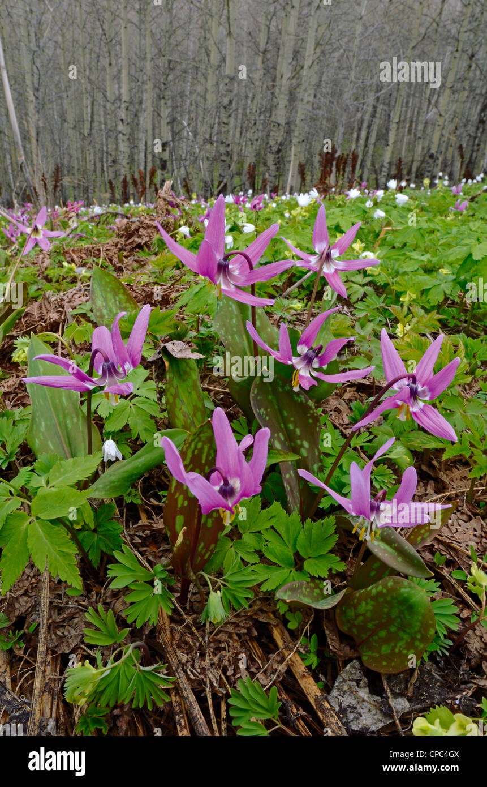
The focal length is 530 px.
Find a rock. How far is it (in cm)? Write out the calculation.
Position in the image: (361, 702)
Edge pixels: (336, 680), (389, 723)
Apparent size = √((389 − 336)² + (723 − 680)²) = 68 px
Actual size ≈ 3.0 cm
Depth = focal length × actual size ÷ apparent size = 530 × 3.0 ÷ 68 = 23.4 cm
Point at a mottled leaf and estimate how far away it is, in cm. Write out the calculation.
Position in the image: (289, 435)
Edge pixels: (274, 379), (310, 509)
Apparent size = √((310 − 274)² + (509 − 379)²) = 135 px
Actual size ≈ 7.3 cm
Depth = focal length × actual size ÷ apparent size = 530 × 7.3 ÷ 135 = 28.7 cm
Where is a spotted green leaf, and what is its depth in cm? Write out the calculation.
Position in the image: (388, 623)
Edge pixels: (345, 594), (426, 649)
Apparent size = √((426 − 345)² + (649 − 594)²) = 98 px
Actual size ≈ 4.1 cm
Depth = focal length × actual size ÷ apparent size = 530 × 4.1 ÷ 98 = 22.2 cm
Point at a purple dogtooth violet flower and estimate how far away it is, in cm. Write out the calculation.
Position in the image: (379, 504)
Edge pixels: (299, 474), (450, 507)
Apparent size = √((450 − 299)² + (507 − 474)²) = 155 px
Actual size ≈ 6.2 cm
Depth = focal length × actual size ÷ apparent size = 530 × 6.2 ÷ 155 = 21.2 cm
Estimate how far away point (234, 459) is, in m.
0.197
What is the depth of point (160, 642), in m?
0.241
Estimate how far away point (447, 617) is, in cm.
24.1
